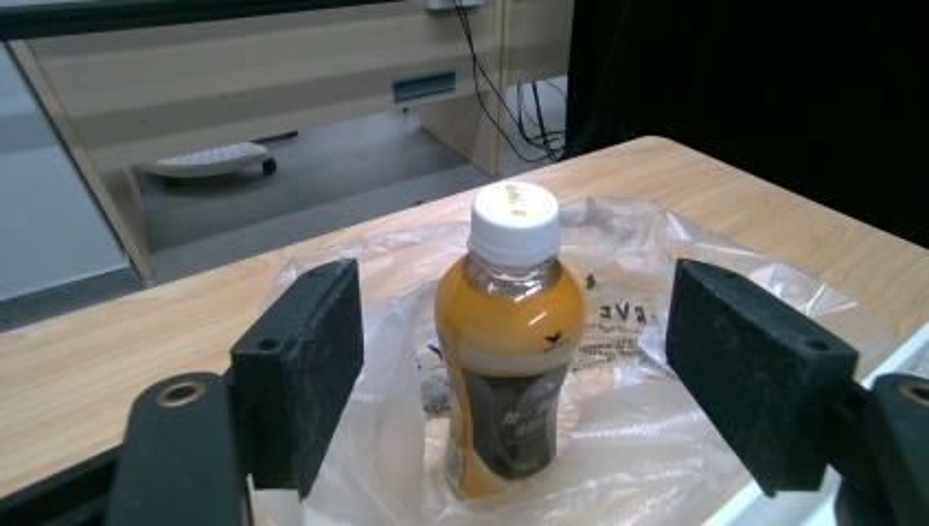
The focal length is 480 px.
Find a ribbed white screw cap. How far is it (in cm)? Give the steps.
Location: (513, 207)
Edge pixels: (472, 224), (557, 224)
Size in pixels = 557 - 472 = 85 px
True size ≈ 2.8 cm
Depth = focal length × true size / size in pixels = 480 × 2.8 / 85 = 15.8 cm
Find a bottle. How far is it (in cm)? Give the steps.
Location: (507, 292)
Edge pixels: (441, 343), (581, 332)
Size in pixels = √((581 - 441)² + (343 - 332)²) = 140 px
True size ≈ 5.1 cm
Depth = focal length × true size / size in pixels = 480 × 5.1 / 140 = 17.5 cm
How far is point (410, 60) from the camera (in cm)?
138.7
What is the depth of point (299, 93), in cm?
127.7
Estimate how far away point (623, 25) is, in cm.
127.1
